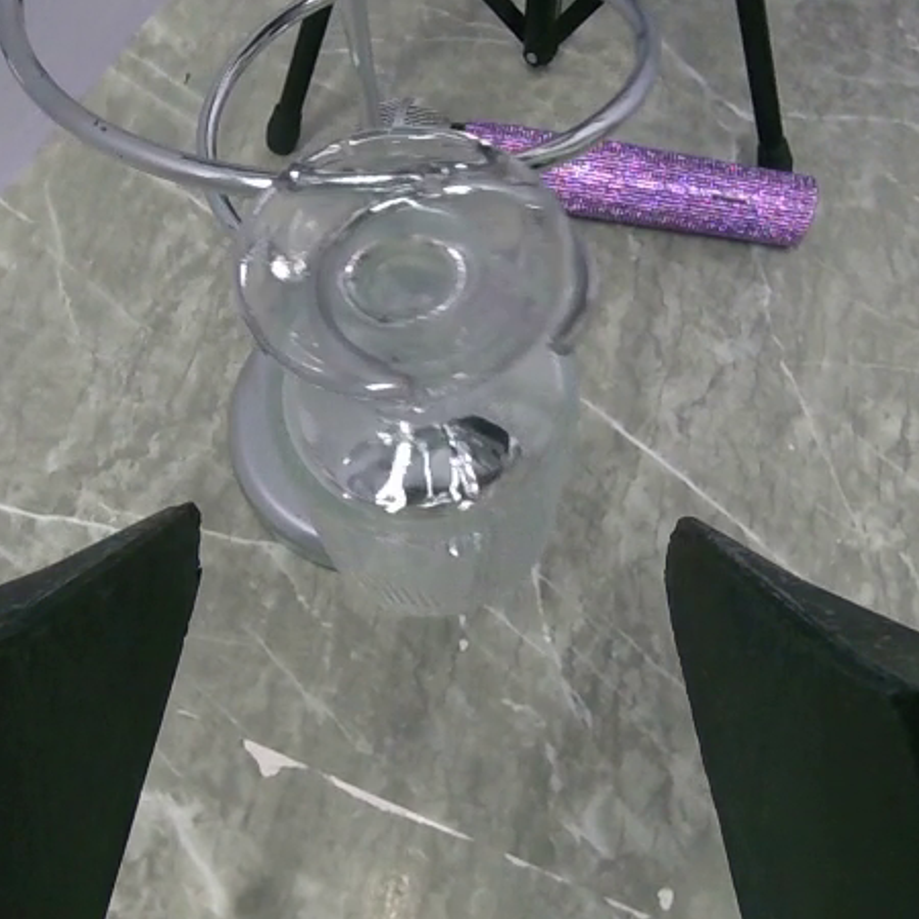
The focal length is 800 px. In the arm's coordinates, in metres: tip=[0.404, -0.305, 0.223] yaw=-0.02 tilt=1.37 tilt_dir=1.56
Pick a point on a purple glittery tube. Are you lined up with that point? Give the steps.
Purple glittery tube: at (617, 182)
Spot straight below the gripper: (477, 714)
Offset right in the picture ~ 0.073 m
Offset up in the picture ~ 0.257 m
Picture right, in the arm's axes = (cos(yaw), sin(yaw)) = (cos(-0.02), sin(-0.02)) = (1.000, -0.020)
Picture up, in the arm's axes = (-sin(yaw), cos(yaw)) = (0.020, 1.000)
Move = offset right * picture right + offset up * picture up = 0.073 * (1.000, -0.020) + 0.257 * (0.020, 1.000) = (0.078, 0.256) m
New position = tip + move = (0.404, -0.305) + (0.078, 0.256) = (0.482, -0.049) m
Distance to move = sqrt(0.078**2 + 0.256**2) = 0.268 m
Lined up (within 0.02 m)? 0.268 >= 0.02, so no
